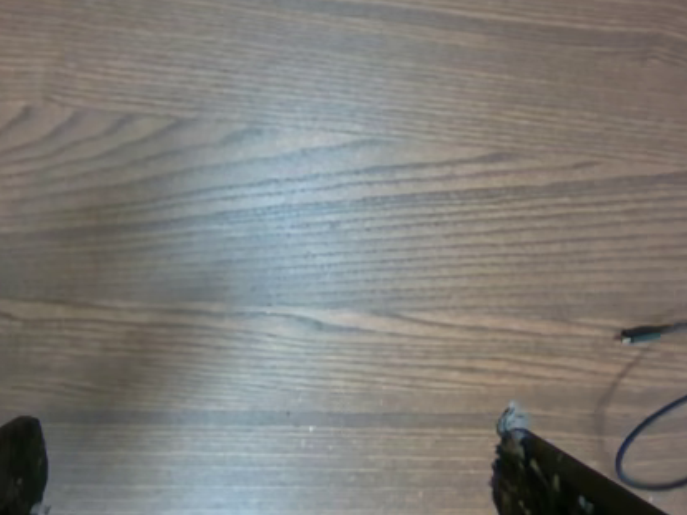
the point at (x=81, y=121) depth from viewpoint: 0.324 m
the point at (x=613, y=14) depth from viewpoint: 0.430 m
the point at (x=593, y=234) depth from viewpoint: 0.432 m
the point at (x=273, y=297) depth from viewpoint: 0.363 m
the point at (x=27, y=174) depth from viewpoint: 0.315 m
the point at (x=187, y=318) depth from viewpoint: 0.347 m
